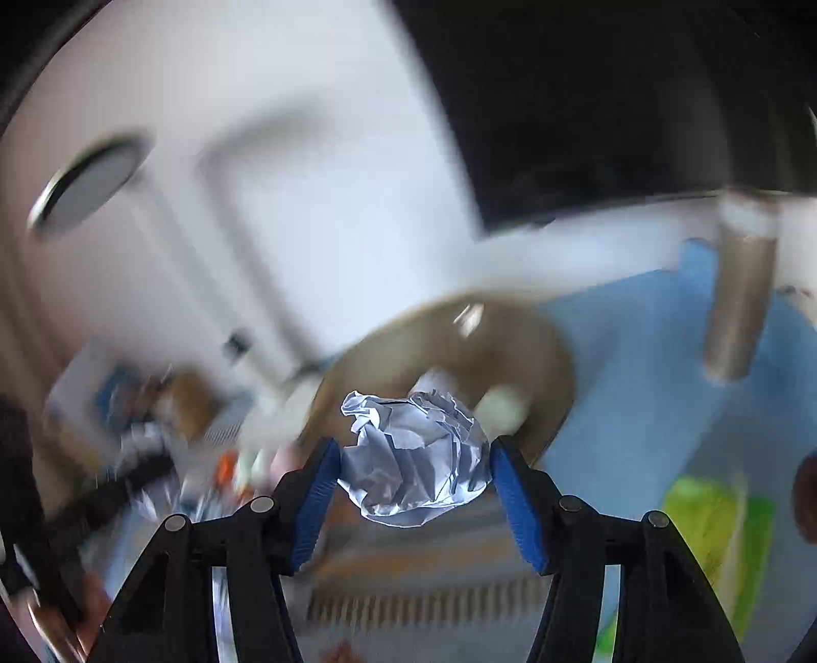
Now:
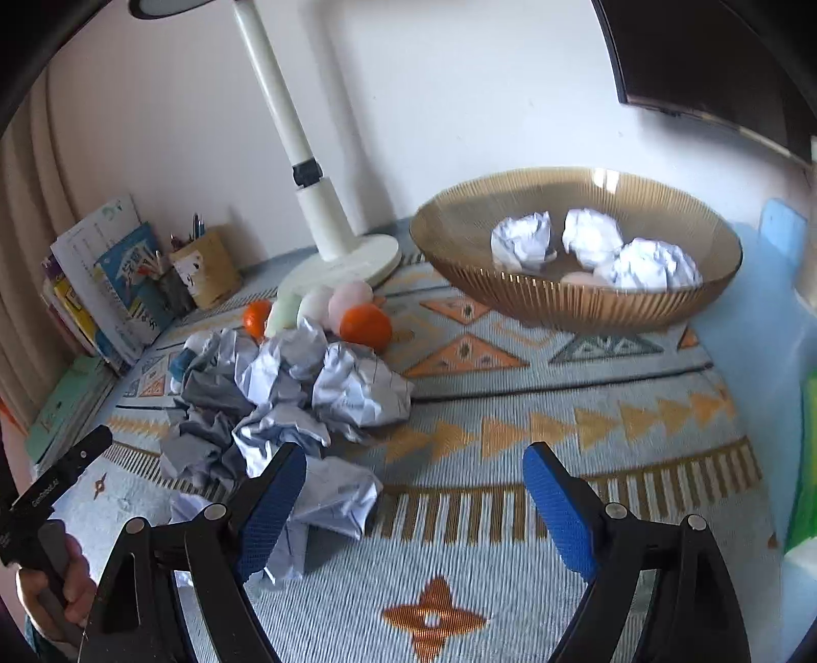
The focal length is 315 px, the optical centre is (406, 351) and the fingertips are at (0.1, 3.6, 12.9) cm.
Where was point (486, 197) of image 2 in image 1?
[376, 352]
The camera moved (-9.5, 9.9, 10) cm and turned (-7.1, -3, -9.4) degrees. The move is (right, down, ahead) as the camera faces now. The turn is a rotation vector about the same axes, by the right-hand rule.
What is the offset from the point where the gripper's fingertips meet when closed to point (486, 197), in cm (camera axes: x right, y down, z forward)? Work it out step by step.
Same point in image 1: (376, 352)
Lens distortion: too large to triangulate
Depth ≈ 29.2 cm
Right of the camera ≈ 8.3 cm
Down from the camera ≈ -16.1 cm
Offset = (right, down, depth) - fingertips = (8.3, -16.1, 29.2) - (0.1, 3.6, 12.9) = (8.2, -19.7, 16.3) cm
Would the fingertips close on that exact spot? no
